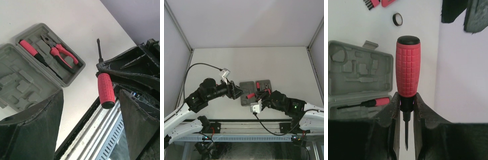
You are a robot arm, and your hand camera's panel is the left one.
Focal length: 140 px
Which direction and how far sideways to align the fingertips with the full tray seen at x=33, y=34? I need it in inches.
7.3 inches left, more or less.
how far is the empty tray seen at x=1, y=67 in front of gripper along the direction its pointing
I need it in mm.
161 millimeters from the fingertips.
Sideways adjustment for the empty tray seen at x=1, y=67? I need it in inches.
About 9.2 inches left, I think.
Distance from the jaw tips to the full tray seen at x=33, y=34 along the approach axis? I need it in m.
Something like 0.293 meters.
